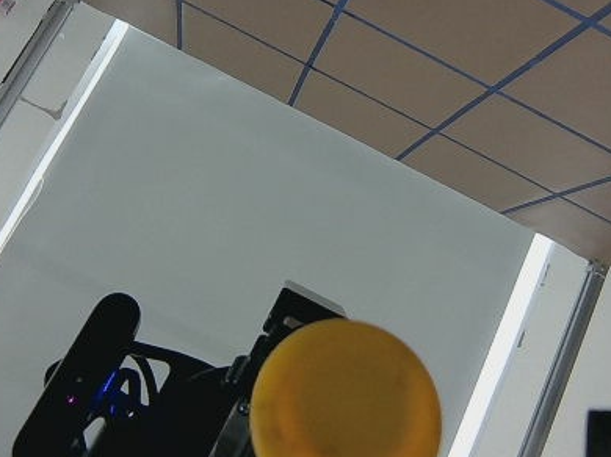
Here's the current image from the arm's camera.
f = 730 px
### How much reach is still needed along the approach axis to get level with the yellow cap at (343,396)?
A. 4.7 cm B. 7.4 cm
A.

